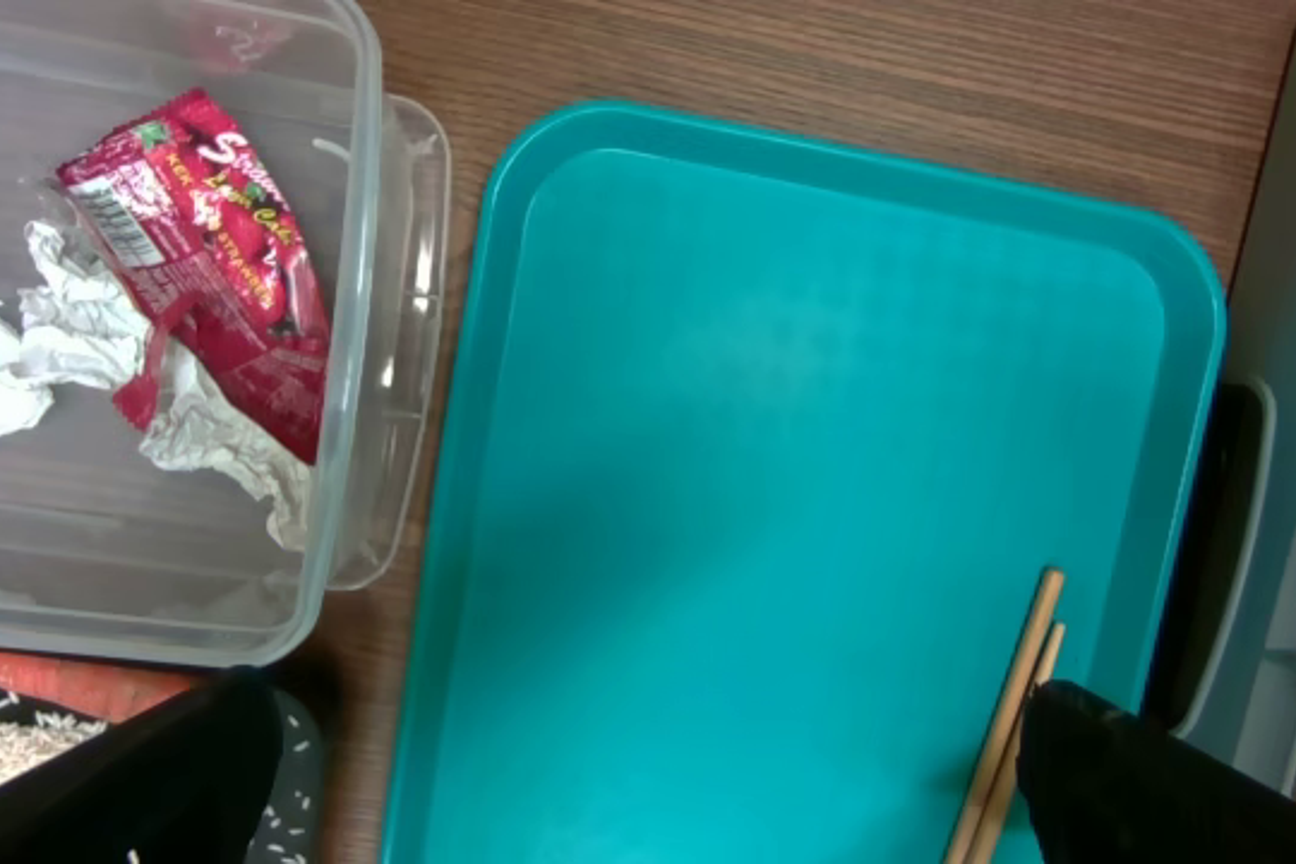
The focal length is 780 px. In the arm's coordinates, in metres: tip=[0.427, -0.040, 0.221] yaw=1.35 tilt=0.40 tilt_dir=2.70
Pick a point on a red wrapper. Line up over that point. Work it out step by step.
Red wrapper: at (174, 190)
Going straight down, the gripper lands at: (598, 481)
Gap right in the picture ~ -0.151 m
Gap up in the picture ~ 0.105 m
Picture right, in the arm's axes = (cos(yaw), sin(yaw)) = (cos(1.35), sin(1.35)) = (0.219, 0.976)
Picture up, in the arm's axes = (-sin(yaw), cos(yaw)) = (-0.976, 0.219)
Move = gap right * picture right + gap up * picture up = -0.151 * (0.219, 0.976) + 0.105 * (-0.976, 0.219) = (-0.136, -0.124) m
Target = tip + move = (0.427, -0.040) + (-0.136, -0.124) = (0.291, -0.164) m
Length of the move = sqrt((-0.136)**2 + (-0.124)**2) = 0.184 m
Lined up already (within 0.02 m)? 0.184 >= 0.02, so no
